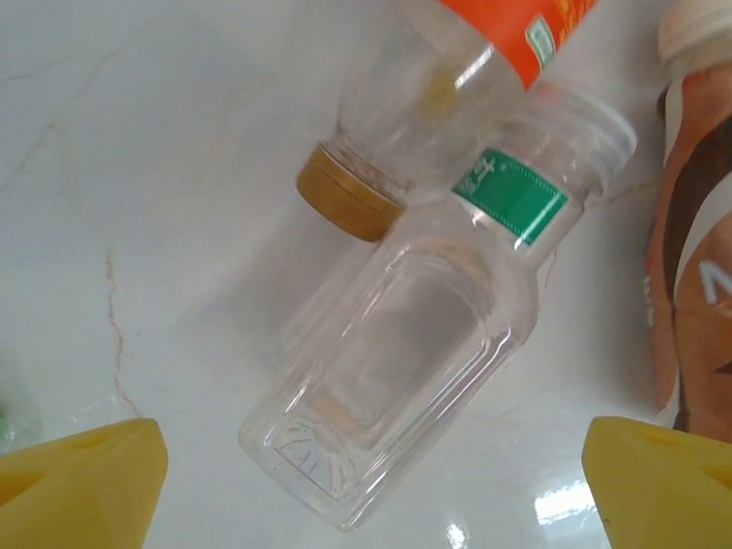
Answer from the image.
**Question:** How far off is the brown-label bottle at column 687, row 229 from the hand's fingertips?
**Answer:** 12 cm.

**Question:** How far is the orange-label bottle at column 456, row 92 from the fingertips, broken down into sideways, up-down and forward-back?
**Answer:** 3 cm right, 6 cm up and 8 cm forward.

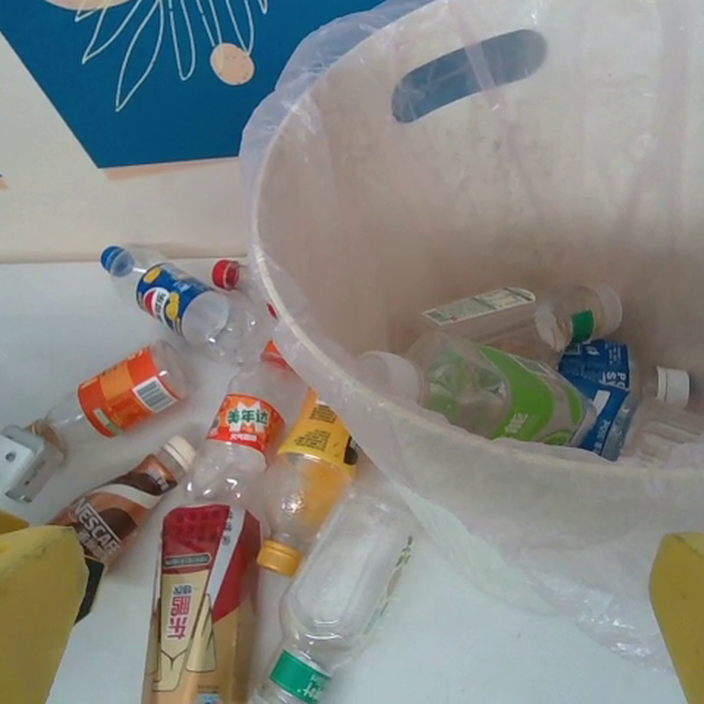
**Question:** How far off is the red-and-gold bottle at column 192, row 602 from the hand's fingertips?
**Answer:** 33 cm.

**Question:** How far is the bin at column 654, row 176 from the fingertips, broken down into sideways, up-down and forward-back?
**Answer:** 17 cm right, 1 cm up and 28 cm forward.

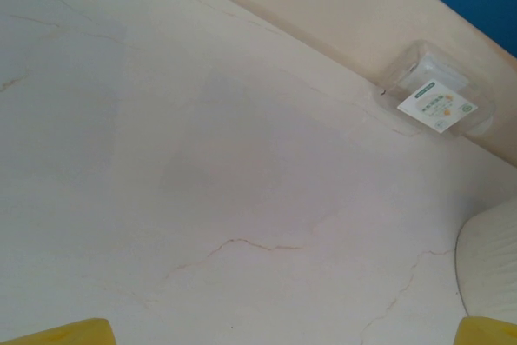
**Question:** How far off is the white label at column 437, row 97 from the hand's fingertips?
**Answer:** 44 cm.

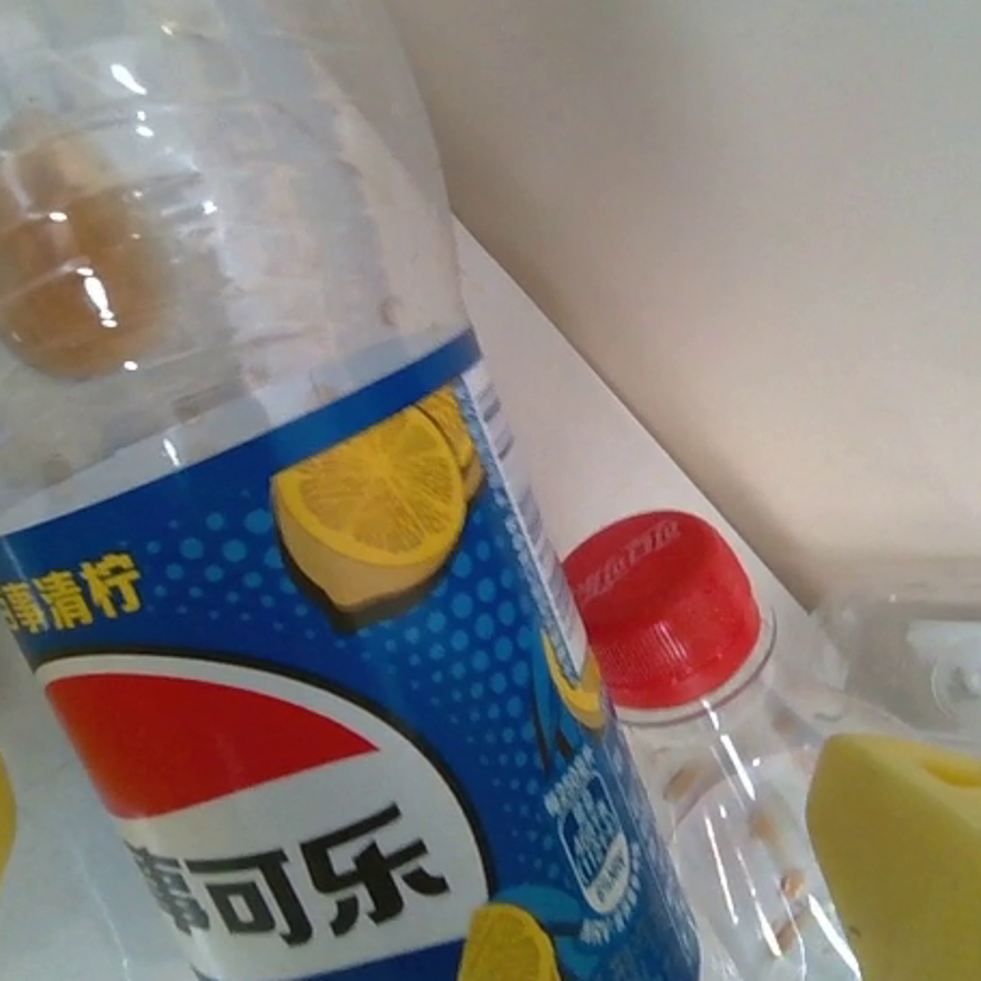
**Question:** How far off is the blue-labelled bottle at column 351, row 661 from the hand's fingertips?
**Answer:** 3 cm.

